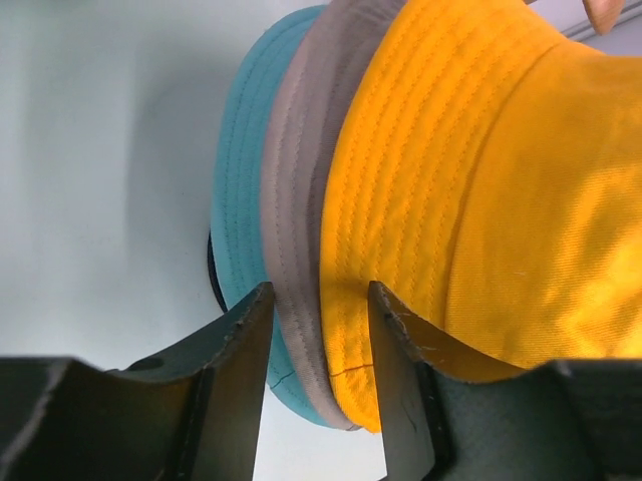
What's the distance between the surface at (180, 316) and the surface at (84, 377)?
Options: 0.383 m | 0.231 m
0.231 m

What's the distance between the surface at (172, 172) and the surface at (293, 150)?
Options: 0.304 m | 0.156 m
0.156 m

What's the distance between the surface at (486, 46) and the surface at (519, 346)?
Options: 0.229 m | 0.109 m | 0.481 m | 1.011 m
0.109 m

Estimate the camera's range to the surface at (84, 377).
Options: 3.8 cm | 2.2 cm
3.8 cm

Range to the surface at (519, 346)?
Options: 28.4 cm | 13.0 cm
13.0 cm

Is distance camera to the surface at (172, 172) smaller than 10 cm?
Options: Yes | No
No

